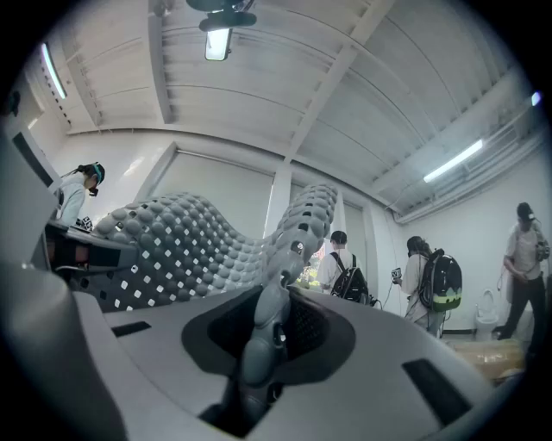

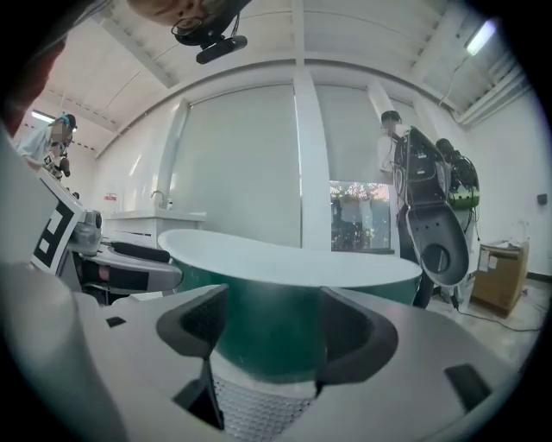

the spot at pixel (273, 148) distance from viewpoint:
1.10 metres.
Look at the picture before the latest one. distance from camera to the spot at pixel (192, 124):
1.28 metres.
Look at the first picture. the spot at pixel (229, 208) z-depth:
1.44 metres.
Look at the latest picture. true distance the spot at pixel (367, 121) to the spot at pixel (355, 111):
0.17 metres.
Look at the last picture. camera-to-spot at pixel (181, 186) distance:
1.19 metres.
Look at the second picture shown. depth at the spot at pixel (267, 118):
1.10 metres.
